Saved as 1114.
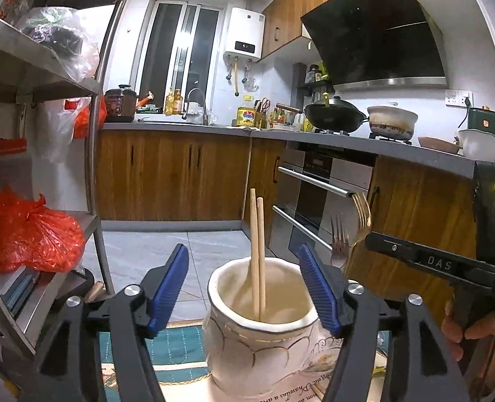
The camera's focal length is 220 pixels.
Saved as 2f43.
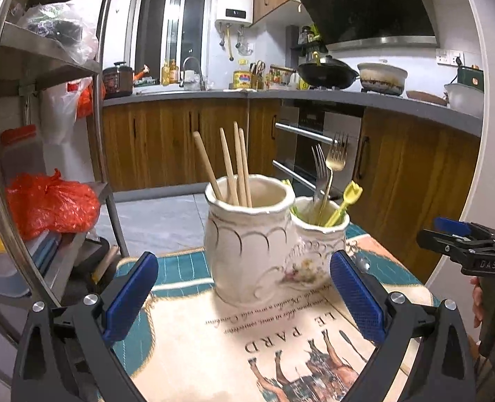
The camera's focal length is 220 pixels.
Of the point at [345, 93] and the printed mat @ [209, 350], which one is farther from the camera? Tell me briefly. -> I think the point at [345, 93].
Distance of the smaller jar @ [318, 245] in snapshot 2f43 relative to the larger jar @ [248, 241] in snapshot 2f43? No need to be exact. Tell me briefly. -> The distance is about 8 centimeters.
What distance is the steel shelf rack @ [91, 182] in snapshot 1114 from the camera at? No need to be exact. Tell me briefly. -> Estimated at 56 centimeters.
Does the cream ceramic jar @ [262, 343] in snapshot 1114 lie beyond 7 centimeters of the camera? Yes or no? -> Yes
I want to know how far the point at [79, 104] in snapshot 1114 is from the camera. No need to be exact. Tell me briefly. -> Roughly 57 centimeters.
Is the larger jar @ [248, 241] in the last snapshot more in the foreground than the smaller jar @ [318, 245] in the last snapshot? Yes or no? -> Yes
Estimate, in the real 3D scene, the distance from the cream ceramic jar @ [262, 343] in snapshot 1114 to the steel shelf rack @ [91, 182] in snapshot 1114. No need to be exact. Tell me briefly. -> About 69 centimeters apart.
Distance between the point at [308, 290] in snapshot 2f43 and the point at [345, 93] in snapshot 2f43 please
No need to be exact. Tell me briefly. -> They're about 65 centimeters apart.
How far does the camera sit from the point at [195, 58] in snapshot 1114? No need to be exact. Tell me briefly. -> I'd say 176 centimeters.
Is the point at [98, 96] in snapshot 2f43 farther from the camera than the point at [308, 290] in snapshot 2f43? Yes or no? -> Yes
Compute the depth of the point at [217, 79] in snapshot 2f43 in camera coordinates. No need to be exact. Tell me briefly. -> That's 178 centimeters.
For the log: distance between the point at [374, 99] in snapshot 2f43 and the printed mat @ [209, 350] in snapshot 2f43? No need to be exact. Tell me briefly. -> roughly 70 centimeters
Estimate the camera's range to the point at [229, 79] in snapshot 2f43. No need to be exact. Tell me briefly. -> I'd say 181 centimeters.
